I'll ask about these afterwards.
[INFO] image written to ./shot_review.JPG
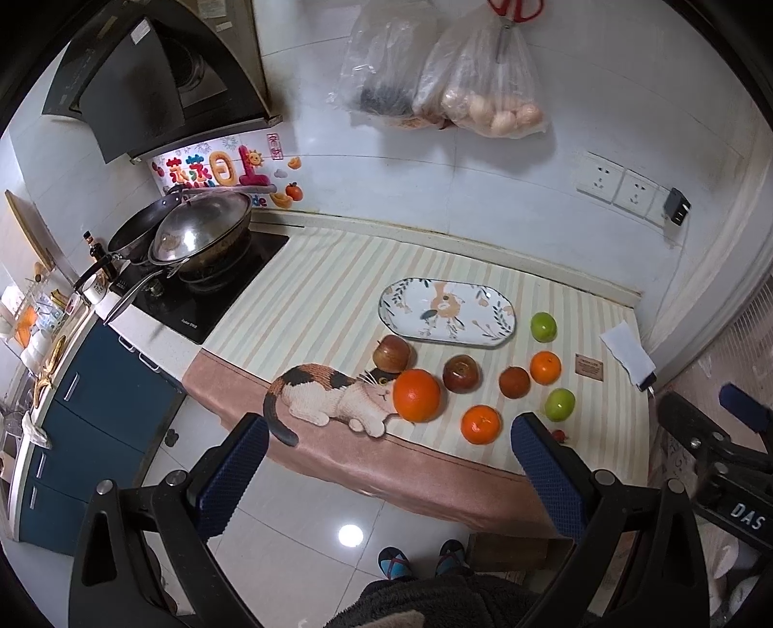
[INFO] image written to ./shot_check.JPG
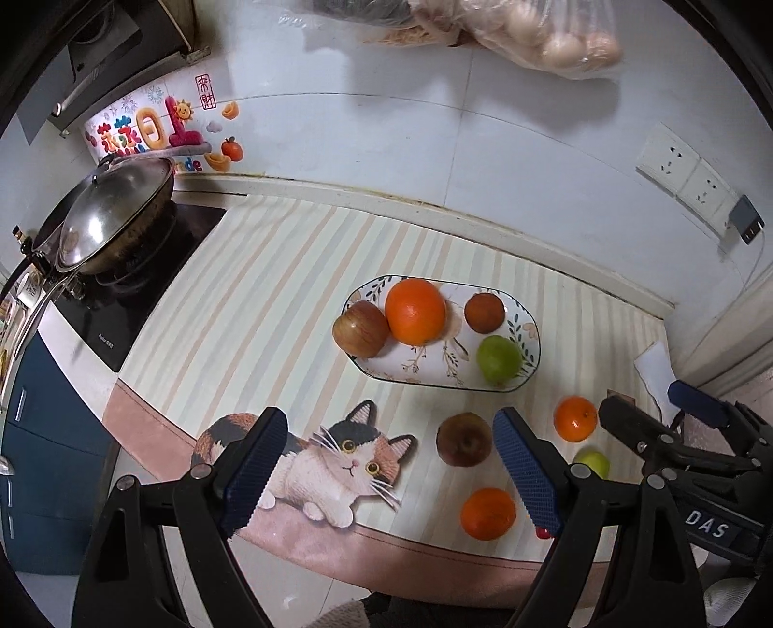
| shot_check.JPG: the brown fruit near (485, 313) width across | 2.2 in |
